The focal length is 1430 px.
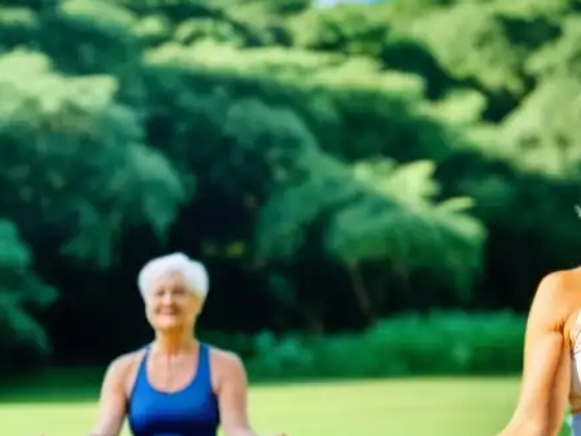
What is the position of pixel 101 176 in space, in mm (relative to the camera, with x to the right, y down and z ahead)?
(-2339, -521, 18139)

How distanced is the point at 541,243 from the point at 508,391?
35.0 ft

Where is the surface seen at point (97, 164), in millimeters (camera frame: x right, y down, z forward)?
(-2370, -665, 18002)

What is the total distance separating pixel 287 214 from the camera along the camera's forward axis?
20582mm

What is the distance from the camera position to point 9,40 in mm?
21770

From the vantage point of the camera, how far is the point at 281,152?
69.7ft

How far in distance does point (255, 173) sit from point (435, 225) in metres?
3.01

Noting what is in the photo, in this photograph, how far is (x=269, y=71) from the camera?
2287cm

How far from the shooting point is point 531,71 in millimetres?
28834

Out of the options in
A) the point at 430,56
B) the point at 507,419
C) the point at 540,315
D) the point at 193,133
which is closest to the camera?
the point at 540,315

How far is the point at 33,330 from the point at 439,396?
5193 mm

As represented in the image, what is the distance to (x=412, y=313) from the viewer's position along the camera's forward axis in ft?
76.3

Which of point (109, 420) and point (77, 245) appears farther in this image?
point (77, 245)

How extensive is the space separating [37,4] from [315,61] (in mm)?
4491

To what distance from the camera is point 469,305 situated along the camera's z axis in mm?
24656

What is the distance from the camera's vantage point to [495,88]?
96.3ft

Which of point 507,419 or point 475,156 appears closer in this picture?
point 507,419

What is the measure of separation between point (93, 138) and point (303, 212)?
3.93m

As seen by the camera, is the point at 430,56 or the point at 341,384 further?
the point at 430,56

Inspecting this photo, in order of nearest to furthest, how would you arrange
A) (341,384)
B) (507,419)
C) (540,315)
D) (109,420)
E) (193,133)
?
1. (540,315)
2. (109,420)
3. (507,419)
4. (341,384)
5. (193,133)

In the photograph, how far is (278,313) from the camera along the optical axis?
23.0m

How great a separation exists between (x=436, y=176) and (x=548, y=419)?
21.6 meters

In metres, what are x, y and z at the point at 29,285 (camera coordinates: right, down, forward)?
(-2.94, 0.76, 16.57)
